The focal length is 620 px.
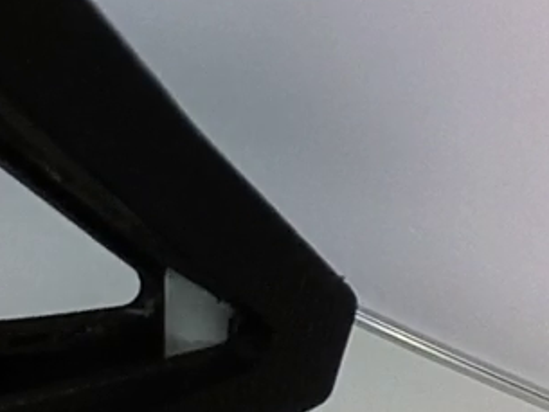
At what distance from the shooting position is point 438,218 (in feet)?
1.817

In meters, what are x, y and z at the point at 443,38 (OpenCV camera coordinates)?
(0.140, -0.135, 0.485)

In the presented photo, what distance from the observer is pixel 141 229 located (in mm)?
60

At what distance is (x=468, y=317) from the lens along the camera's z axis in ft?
1.911

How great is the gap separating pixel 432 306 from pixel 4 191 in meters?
0.455

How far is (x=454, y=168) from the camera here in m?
0.529

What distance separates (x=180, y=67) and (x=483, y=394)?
42.5 cm

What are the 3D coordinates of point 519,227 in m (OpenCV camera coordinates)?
(0.218, 0.021, 0.525)

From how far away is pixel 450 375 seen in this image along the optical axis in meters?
0.548

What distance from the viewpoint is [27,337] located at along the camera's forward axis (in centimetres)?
7.6

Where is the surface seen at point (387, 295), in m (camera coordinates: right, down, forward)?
(0.113, 0.090, 0.610)

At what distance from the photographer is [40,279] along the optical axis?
0.525 metres

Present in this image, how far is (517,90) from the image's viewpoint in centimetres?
47.8

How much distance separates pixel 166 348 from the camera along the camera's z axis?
82 mm

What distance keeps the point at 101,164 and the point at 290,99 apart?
52.1 cm

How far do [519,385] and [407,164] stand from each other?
0.245 meters

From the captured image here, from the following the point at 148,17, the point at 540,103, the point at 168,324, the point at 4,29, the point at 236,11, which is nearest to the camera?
the point at 4,29

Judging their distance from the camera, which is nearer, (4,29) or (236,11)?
(4,29)

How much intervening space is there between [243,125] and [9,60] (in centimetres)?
55.5

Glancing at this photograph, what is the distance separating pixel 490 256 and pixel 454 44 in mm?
195

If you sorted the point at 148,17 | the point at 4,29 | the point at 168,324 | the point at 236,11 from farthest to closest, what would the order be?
the point at 148,17 → the point at 236,11 → the point at 168,324 → the point at 4,29

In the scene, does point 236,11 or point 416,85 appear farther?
point 236,11
